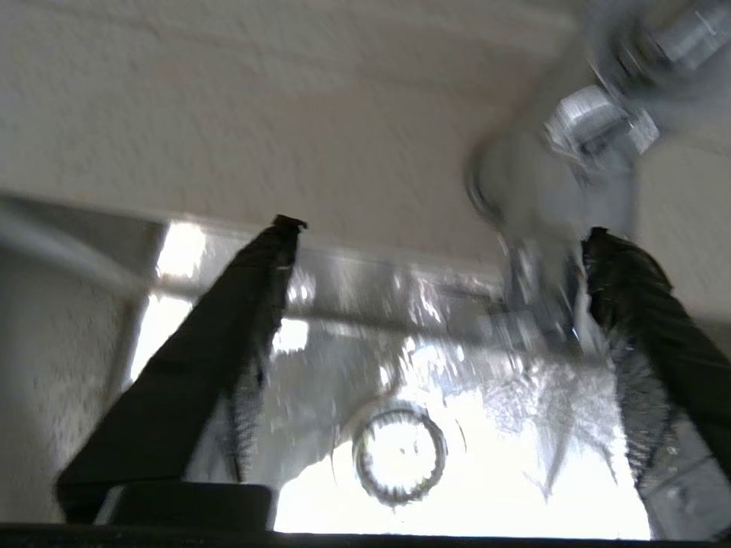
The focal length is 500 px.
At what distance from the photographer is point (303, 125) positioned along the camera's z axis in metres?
0.238

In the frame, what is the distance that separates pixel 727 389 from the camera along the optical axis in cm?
7.9

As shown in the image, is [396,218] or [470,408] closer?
[396,218]

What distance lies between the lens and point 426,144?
0.239 m

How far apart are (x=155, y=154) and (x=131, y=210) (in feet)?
0.092

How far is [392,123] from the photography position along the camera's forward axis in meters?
0.240

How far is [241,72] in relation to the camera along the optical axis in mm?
239

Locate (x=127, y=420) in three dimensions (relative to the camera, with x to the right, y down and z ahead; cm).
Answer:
(-3.5, 2.2, 7.5)

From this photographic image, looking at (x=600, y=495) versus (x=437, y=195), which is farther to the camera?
(x=600, y=495)

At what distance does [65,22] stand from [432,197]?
18.6 centimetres

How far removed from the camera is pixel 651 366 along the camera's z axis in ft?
0.285

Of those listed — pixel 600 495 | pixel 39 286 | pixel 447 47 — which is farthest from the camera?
pixel 600 495

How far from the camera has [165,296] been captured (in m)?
0.401

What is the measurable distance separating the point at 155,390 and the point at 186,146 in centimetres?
17.9

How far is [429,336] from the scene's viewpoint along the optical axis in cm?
43.2

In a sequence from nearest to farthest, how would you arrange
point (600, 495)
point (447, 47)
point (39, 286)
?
point (447, 47) → point (39, 286) → point (600, 495)

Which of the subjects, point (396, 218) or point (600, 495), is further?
point (600, 495)

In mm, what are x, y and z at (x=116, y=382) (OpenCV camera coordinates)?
(-192, 85, 394)

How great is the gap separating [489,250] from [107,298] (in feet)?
0.912

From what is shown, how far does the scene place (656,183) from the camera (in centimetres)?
24.8

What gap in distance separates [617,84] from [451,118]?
0.111 metres

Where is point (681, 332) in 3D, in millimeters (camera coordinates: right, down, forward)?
(59, 11, 91)

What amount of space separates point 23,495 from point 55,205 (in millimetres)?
194
